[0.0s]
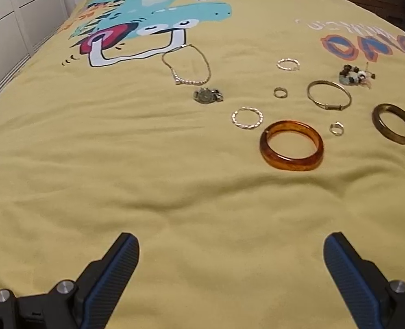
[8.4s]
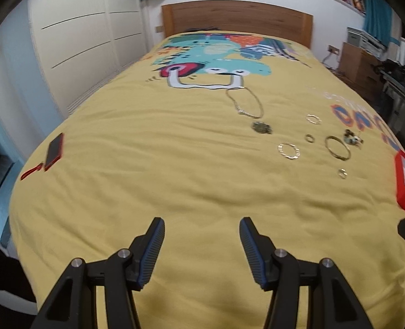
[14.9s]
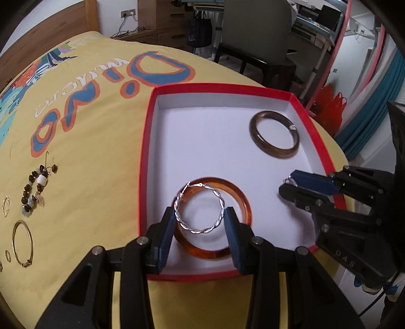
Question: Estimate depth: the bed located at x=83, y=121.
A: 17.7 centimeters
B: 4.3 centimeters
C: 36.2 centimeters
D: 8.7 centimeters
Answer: A

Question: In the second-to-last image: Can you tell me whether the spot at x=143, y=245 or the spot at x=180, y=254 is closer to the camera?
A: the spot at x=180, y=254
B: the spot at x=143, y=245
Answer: B

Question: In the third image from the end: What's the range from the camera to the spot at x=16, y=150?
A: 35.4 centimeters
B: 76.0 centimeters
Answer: A

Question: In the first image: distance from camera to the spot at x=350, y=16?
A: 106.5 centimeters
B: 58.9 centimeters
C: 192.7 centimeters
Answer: B

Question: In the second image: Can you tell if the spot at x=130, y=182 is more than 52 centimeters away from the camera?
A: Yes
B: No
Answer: B

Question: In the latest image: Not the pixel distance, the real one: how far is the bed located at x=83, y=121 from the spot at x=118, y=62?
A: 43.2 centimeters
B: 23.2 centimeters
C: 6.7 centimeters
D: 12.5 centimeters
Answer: B

